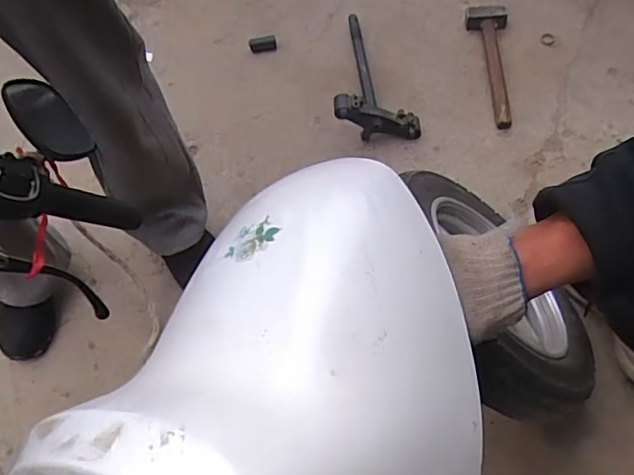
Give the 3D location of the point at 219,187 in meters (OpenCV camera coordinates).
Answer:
(-0.195, -0.102, 1.136)

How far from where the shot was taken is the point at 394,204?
0.405m

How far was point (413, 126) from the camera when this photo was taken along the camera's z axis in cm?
110.9

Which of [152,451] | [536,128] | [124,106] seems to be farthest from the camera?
[536,128]

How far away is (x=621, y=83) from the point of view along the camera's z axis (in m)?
1.149

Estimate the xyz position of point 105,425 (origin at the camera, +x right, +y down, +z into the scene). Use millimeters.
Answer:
(-103, 93, 278)

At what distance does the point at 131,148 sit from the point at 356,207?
17.65 inches

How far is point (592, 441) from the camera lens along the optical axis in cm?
77.3

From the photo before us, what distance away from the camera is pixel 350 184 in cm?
43.0

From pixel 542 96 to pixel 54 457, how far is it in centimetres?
113.0

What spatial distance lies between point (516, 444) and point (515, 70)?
2.655 feet

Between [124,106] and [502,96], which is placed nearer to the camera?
[124,106]

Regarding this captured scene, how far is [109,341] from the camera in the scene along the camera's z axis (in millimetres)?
983

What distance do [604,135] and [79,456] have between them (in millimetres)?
1112

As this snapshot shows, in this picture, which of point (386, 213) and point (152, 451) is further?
point (386, 213)

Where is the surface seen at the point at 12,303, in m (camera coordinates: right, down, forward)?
(-0.513, 0.113, 0.979)

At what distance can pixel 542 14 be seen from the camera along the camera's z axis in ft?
4.196

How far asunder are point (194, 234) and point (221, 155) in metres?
0.255

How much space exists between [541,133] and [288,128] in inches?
21.36

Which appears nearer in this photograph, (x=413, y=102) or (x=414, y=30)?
(x=413, y=102)

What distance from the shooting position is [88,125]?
2.352 ft

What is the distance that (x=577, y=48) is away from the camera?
1.238 metres

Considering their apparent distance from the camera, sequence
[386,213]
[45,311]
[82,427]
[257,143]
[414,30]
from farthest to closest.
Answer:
[414,30], [257,143], [45,311], [386,213], [82,427]
